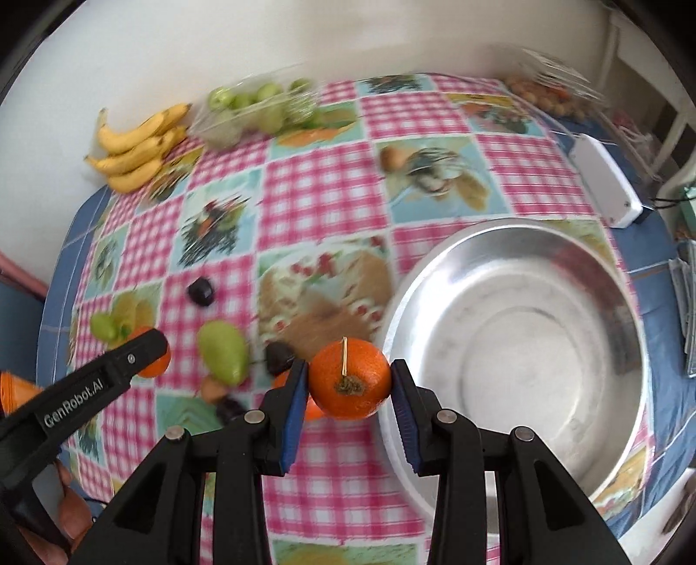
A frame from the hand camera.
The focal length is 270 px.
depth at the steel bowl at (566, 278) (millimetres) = 168
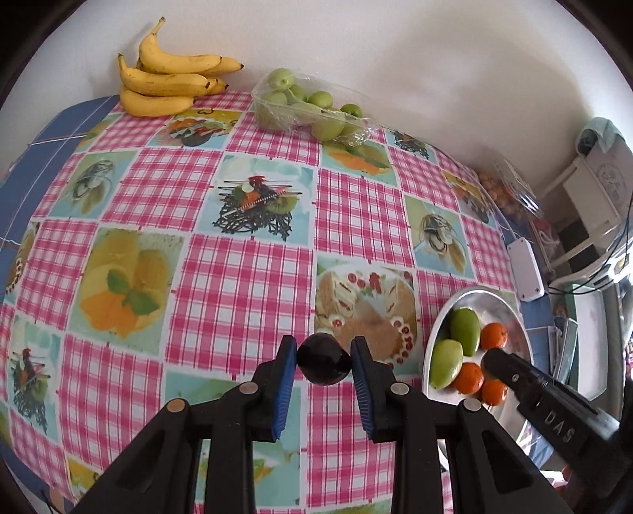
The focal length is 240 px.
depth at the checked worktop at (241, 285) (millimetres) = 207
